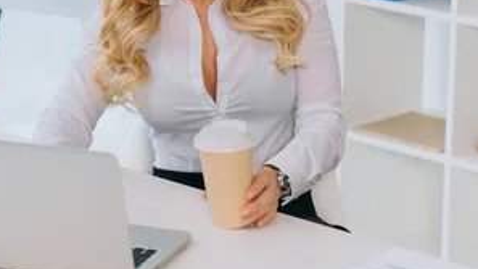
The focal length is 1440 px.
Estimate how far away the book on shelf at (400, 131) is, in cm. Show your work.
Endpoints: (354, 129), (444, 150)
Actual size ≈ 23.8 cm
Size in the image = √((444 - 354)² + (150 - 129)²) = 92 px
Distance = focal length · actual size / size in the image = 1440 · 23.8 / 92 = 372.5 cm
